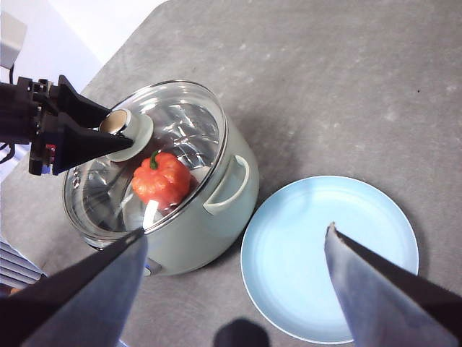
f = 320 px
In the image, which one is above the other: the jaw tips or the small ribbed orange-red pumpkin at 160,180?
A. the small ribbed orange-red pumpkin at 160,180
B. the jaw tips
A. the small ribbed orange-red pumpkin at 160,180
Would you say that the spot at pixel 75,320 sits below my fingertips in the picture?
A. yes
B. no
A. yes
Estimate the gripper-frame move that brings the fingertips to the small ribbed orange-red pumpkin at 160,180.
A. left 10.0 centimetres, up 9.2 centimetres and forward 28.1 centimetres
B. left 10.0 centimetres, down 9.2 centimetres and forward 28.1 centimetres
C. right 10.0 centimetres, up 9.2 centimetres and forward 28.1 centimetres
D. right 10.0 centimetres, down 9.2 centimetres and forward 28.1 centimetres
B. left 10.0 centimetres, down 9.2 centimetres and forward 28.1 centimetres
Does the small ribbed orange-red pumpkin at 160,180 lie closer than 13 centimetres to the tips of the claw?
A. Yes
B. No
B. No
